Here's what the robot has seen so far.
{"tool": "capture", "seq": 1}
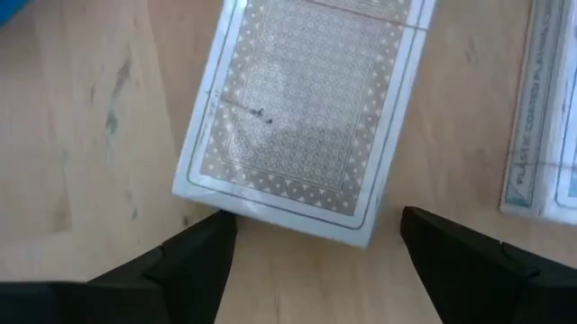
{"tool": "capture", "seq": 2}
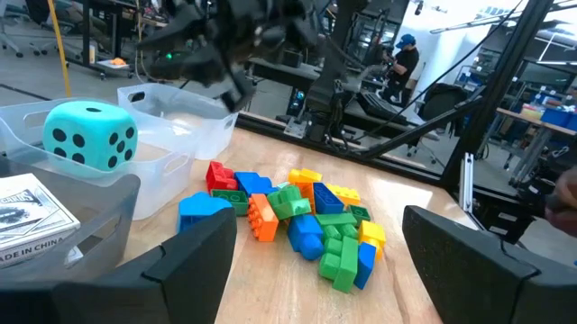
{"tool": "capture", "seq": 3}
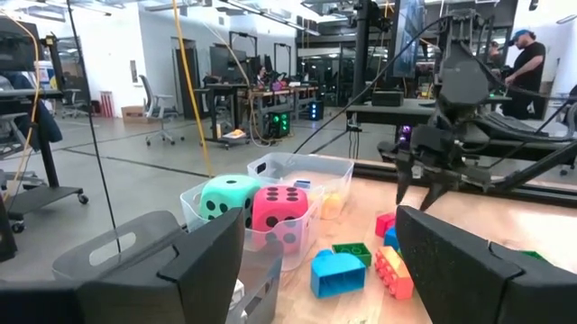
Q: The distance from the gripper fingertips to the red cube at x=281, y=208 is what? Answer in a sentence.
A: The gap between the jaw tips and the red cube at x=281, y=208 is about 29.3 centimeters.
